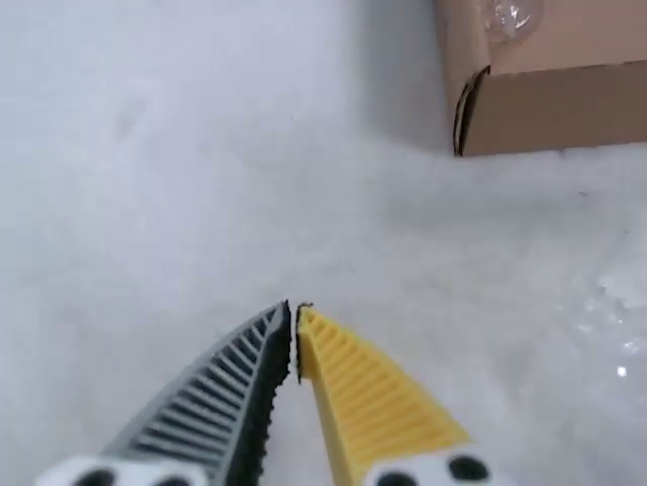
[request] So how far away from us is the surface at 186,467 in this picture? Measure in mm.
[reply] 75 millimeters
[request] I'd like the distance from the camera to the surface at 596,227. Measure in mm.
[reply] 164 millimeters
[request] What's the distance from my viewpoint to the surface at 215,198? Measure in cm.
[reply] 19 centimeters
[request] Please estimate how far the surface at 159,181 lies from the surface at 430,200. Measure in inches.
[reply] 5 inches
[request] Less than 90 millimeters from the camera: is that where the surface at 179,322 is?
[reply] no
